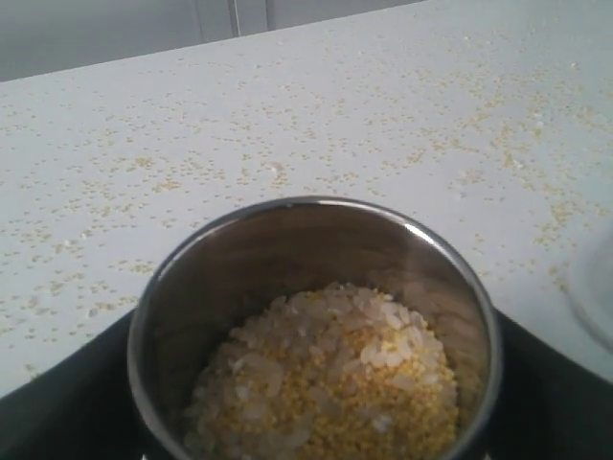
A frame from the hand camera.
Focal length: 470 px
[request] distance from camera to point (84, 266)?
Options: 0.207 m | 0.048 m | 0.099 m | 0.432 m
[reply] 0.207 m
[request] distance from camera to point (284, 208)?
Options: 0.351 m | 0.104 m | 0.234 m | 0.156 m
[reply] 0.104 m
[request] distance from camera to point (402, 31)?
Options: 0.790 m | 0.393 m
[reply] 0.393 m
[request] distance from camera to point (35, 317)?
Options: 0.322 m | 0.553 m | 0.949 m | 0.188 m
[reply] 0.188 m
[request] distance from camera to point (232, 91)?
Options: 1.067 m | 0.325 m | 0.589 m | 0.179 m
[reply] 0.325 m
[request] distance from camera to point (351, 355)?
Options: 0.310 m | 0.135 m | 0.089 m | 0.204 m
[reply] 0.089 m
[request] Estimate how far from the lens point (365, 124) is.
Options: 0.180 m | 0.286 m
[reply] 0.286 m
